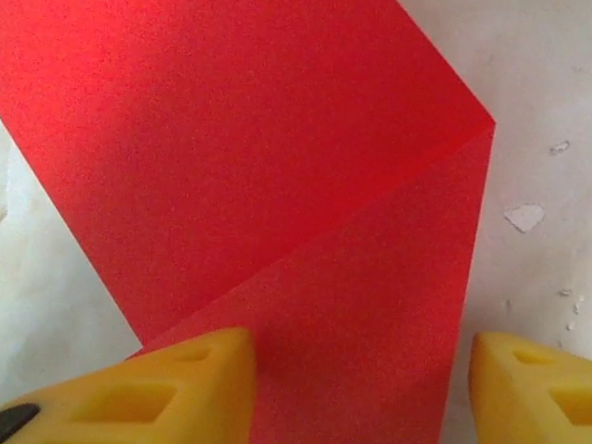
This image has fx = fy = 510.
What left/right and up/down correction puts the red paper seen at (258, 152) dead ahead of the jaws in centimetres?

2.2 cm to the left / 2.9 cm up.

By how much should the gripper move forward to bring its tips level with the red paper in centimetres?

2.7 cm.

